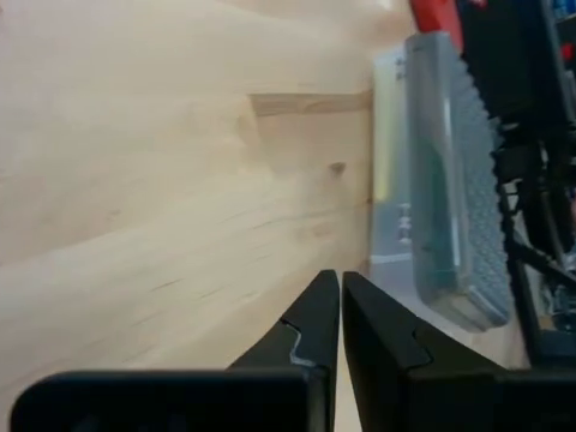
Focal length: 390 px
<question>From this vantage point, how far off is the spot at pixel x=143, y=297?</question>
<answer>12.7 centimetres or so.</answer>
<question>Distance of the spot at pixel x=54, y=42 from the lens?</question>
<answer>Roughly 11.9 centimetres from the viewpoint.</answer>
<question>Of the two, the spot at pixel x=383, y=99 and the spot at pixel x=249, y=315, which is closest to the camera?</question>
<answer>The spot at pixel x=249, y=315 is the nearer one.</answer>
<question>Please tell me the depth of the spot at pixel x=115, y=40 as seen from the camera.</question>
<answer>About 13.6 centimetres.</answer>
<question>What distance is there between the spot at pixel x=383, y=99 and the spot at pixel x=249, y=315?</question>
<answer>approx 18.8 centimetres</answer>
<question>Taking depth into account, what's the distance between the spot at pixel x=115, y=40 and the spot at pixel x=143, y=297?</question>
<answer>The distance is about 8.8 centimetres.</answer>
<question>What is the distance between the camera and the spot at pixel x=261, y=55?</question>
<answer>Around 19.7 centimetres.</answer>
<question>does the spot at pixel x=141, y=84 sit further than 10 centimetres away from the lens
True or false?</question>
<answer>true</answer>
